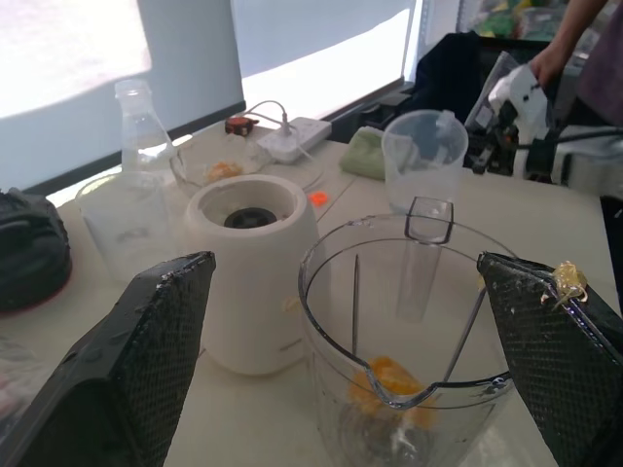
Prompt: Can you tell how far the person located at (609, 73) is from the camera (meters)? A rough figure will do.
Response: That's 0.84 meters.

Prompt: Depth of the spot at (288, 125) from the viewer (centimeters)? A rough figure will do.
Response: 80 centimeters or so.

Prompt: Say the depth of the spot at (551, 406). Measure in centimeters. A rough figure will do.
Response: Maybe 7 centimeters.

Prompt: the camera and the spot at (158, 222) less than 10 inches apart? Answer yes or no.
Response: no

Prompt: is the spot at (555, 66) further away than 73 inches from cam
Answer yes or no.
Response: no

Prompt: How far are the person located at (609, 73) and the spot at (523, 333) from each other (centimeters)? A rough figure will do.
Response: Roughly 105 centimeters in a straight line.

